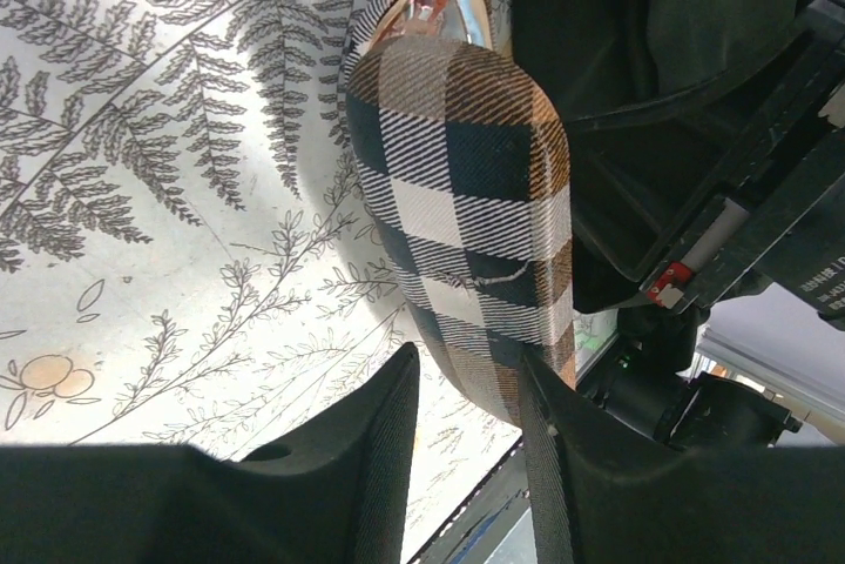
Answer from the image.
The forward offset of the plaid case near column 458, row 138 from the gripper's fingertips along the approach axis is 1.4 centimetres.
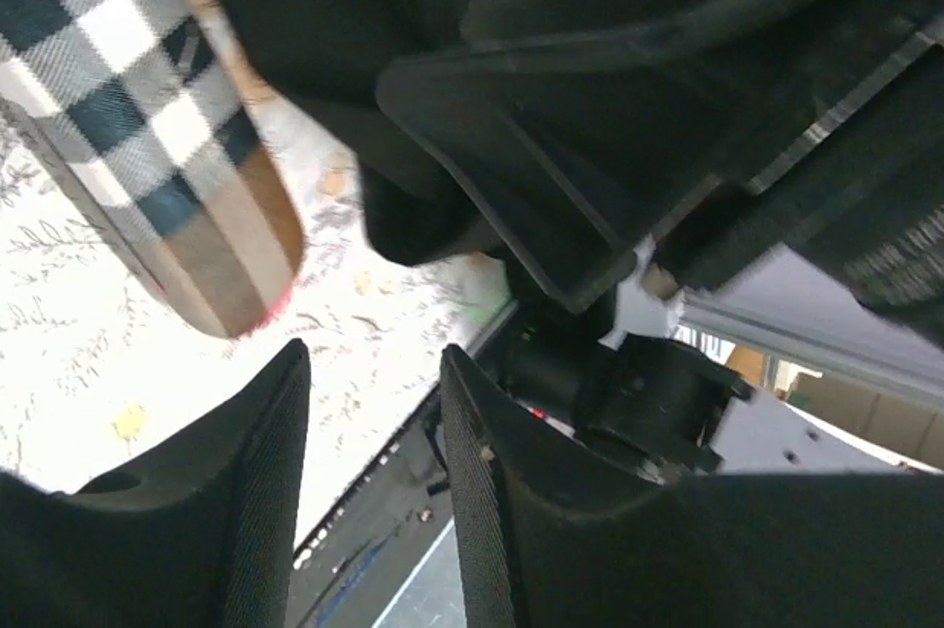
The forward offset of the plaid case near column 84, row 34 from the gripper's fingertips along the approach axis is 8.2 centimetres.
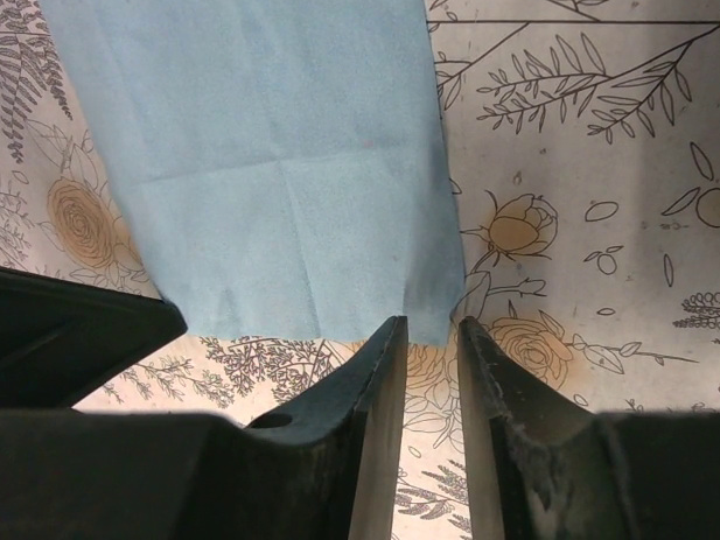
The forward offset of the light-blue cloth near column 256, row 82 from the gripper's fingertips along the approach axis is 5.6 centimetres.
